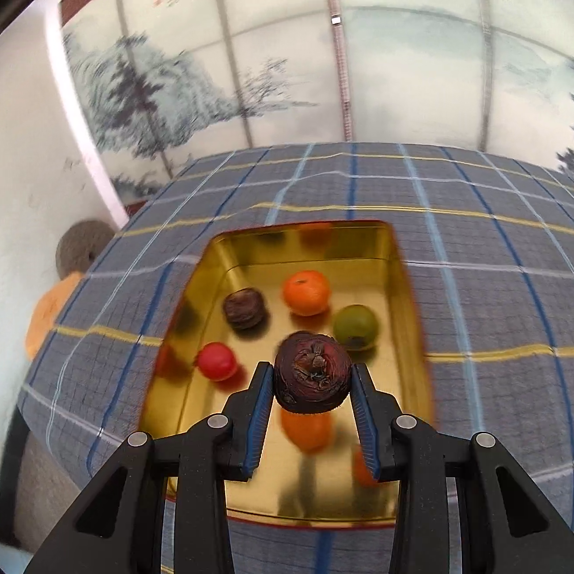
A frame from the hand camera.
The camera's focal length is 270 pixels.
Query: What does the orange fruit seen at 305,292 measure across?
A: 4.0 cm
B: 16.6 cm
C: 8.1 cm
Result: A
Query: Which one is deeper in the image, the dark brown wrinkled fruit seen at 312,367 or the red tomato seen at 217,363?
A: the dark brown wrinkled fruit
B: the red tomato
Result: B
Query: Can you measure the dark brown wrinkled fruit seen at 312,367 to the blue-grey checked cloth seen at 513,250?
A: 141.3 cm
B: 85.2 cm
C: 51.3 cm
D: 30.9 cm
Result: D
